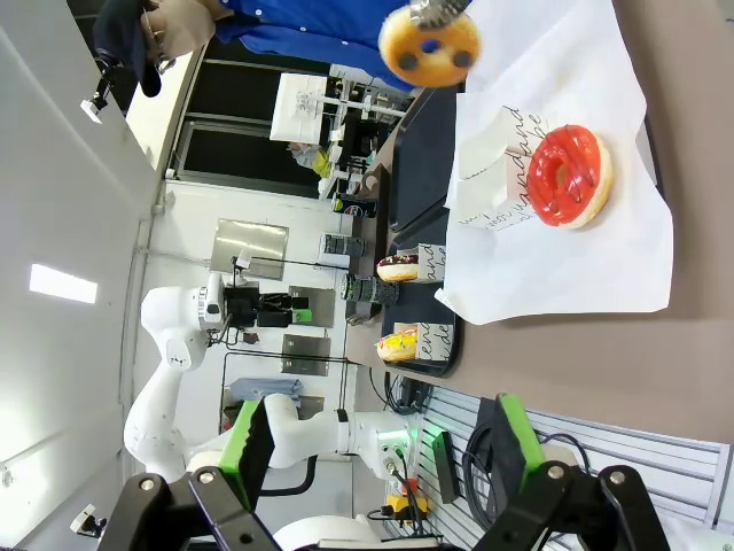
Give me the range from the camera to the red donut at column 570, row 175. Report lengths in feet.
Roughly 1.0 ft

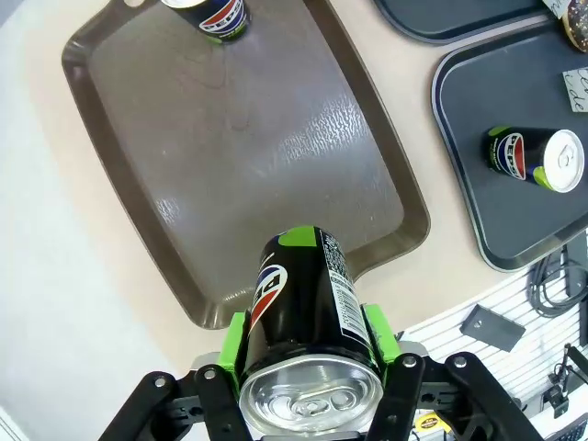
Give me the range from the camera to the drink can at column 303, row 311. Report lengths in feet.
Roughly 0.4 ft

